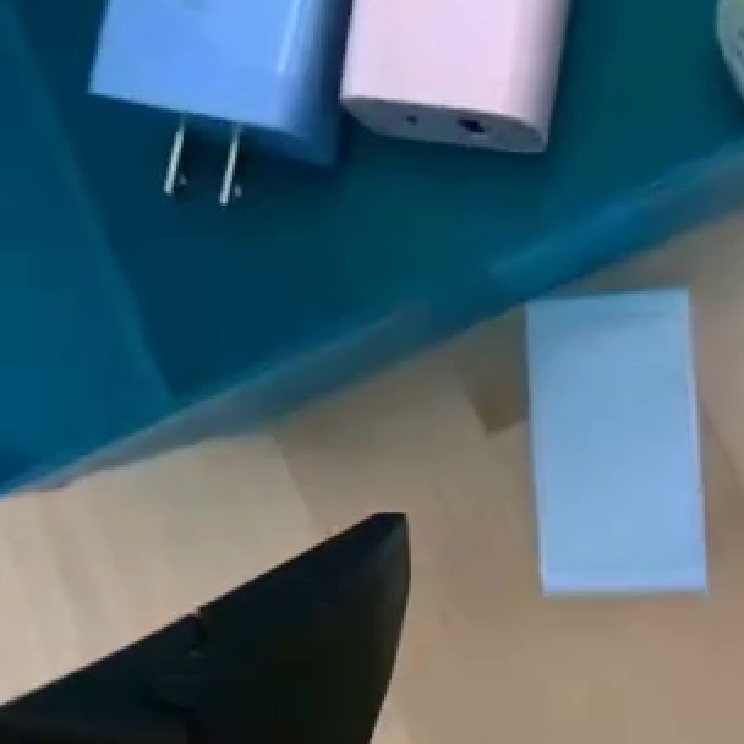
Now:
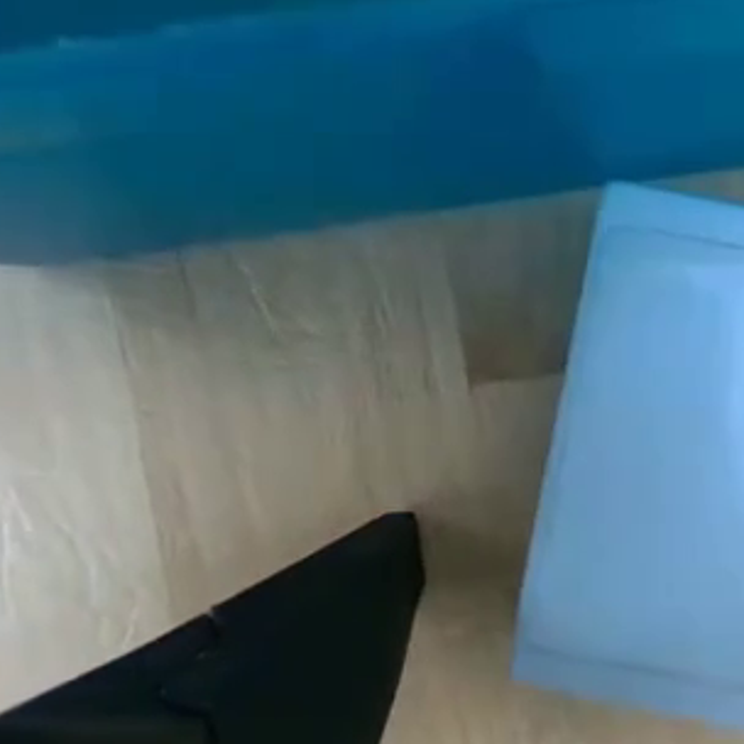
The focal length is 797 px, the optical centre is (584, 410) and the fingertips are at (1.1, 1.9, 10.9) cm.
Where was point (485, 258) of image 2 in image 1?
[476, 361]
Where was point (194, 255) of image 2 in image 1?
[317, 404]
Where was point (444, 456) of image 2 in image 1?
[483, 481]
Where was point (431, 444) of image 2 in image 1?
[475, 476]
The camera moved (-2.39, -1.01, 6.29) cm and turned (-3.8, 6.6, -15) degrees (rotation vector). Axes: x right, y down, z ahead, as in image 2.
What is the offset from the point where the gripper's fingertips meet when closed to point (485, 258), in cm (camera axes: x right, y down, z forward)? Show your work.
Match in image 1: (476, 361)
Lens distortion: small
With the camera's turn undone = (476, 361) rotated by (3.8, -6.6, 15) degrees = (404, 267)
Disparity in x = 404 - 485 = -81 px
Pixels from centre = 404 - 584 = -180 px
Depth = (focal length * move right - pixels from centre * move ahead) / disparity = (797 * (-2.39) - (-180) * 6.29) / (-81) = (-1904.83 - (-1132.2)) / (-81) = -772.63 / (-81) = 9.5 cm
Right of the camera = (x - centre x) * depth / focal length = (485 - 584) * 9.5 / 797 = -1.2 cm
Down from the camera = (y - centre y) * depth / focal length = (258 - 410) * 9.5 / 797 = -1.8 cm
Offset = (right, down, depth) - fingertips = (-1.2, -1.8, 9.5) - (1.1, 1.9, 10.9) = (-2.3, -3.7, -1.4) cm
Would closing now pinch that exact spot? no
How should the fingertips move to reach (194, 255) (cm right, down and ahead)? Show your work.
Match in image 1: (317, 404)
Lens distortion: small
With the camera's turn undone = (317, 404) rotated by (3.8, -6.6, 15) degrees = (228, 265)
Disparity in x = 228 - 194 = 34 px
Pixels from centre = 228 - 584 = -356 px
Depth = (focal length * move right - pixels from centre * move ahead) / disparity = (797 * (-2.39) - (-356) * 6.29) / 34 = (-1904.83 - (-2239.24)) / 34 = 334.41 / 34 = 9.8 cm
Right of the camera = (x - centre x) * depth / focal length = (194 - 584) * 9.8 / 797 = -4.8 cm
Down from the camera = (y - centre y) * depth / focal length = (255 - 410) * 9.8 / 797 = -1.9 cm
Offset = (right, down, depth) - fingertips = (-4.8, -1.9, 9.8) - (1.1, 1.9, 10.9) = (-5.9, -3.8, -1.1) cm
Would closing now pinch that exact spot? no
